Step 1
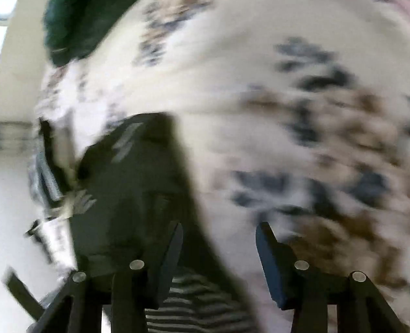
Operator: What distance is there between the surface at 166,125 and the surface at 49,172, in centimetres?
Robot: 47.4 cm
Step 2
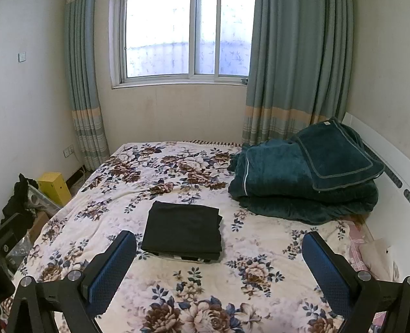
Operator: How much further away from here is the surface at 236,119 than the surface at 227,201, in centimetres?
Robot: 49.0 cm
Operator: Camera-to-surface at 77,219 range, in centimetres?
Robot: 109.5 cm
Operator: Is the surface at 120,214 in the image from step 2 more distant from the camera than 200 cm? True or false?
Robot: false
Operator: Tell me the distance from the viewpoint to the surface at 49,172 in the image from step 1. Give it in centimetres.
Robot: 48.1 cm
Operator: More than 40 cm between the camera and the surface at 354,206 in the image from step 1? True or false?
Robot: false
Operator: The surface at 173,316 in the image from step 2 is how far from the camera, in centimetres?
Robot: 65.2 cm
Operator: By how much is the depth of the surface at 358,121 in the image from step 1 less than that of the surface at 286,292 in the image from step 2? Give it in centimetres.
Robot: 56.1 cm
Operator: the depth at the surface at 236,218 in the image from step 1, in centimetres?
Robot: 23.4 cm
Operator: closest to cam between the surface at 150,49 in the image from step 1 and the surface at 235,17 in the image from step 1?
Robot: the surface at 235,17 in the image from step 1
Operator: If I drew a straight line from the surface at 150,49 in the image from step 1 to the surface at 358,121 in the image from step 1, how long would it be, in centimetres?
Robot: 34.4 cm
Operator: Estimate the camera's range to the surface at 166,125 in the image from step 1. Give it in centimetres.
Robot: 29.1 cm
